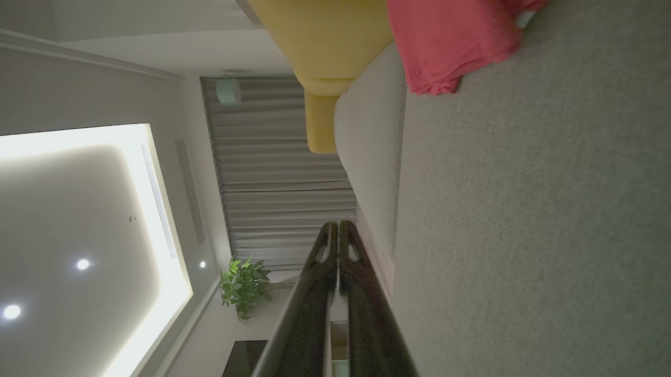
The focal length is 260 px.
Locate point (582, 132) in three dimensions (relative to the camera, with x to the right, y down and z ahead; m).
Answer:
(0.111, -0.035, 0.113)

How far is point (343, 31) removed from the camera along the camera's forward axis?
0.586 metres

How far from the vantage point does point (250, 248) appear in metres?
4.122

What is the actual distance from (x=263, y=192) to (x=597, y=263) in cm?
391.7

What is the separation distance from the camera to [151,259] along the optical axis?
2.940 meters

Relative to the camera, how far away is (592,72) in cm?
10.7

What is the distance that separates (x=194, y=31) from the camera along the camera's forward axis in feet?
4.976

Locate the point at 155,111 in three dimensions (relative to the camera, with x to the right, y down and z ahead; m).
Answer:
(-1.995, -1.087, 2.821)

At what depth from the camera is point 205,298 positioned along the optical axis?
365.0 centimetres

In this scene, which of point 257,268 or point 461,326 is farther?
point 257,268

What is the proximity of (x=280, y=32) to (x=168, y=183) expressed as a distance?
3048 millimetres

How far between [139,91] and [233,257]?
100.32 inches

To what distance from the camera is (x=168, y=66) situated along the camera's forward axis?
8.273ft

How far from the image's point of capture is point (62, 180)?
1949mm

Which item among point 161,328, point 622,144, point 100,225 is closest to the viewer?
point 622,144

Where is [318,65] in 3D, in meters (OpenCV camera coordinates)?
(-0.071, -0.581, 1.035)

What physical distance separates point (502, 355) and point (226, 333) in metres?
3.501

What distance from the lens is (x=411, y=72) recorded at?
25.3cm

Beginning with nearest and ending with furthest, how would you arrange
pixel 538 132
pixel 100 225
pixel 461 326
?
pixel 538 132, pixel 461 326, pixel 100 225

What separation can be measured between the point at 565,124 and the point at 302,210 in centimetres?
387.3

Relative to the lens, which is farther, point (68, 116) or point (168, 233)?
point (168, 233)

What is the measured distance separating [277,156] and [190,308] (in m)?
2.338

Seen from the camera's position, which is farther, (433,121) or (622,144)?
(433,121)
